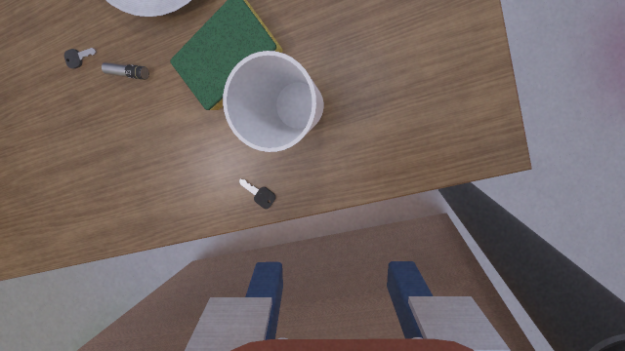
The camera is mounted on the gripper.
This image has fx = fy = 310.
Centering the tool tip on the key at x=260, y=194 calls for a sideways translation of 2.7 inches to the left.
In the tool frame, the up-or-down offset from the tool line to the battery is 3.7 inches up.
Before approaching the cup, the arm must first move 2.1 inches to the left and 2.5 inches up.
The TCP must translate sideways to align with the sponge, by 3.9 inches to the left.
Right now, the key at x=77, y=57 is 15.9 inches from the gripper tips.
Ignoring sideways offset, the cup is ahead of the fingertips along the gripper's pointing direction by 7.7 inches.
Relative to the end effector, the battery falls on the left.
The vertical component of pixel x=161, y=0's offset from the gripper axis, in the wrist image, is 6.3 inches up.
